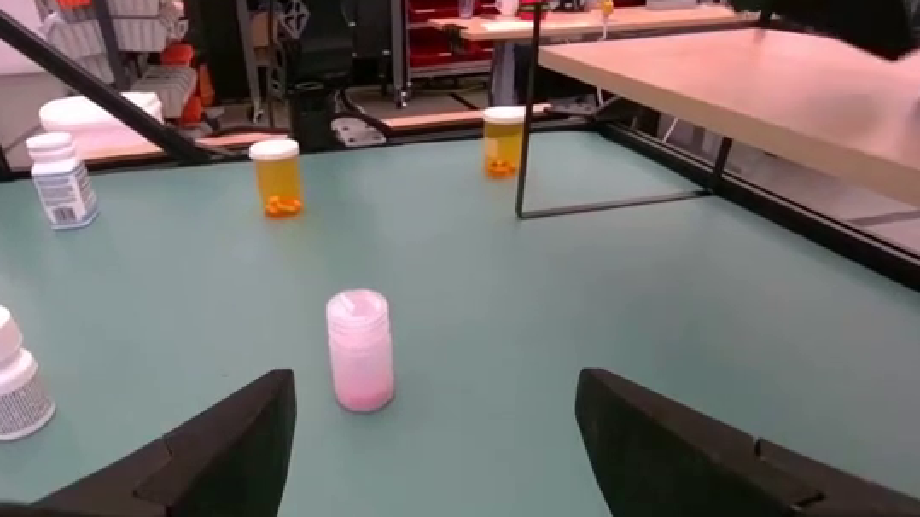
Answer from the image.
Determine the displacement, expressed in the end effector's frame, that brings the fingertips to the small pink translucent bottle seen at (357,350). Left: 0.023 metres, down: 0.070 metres, forward: 0.157 metres.
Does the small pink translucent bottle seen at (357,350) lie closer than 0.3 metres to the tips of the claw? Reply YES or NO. YES.
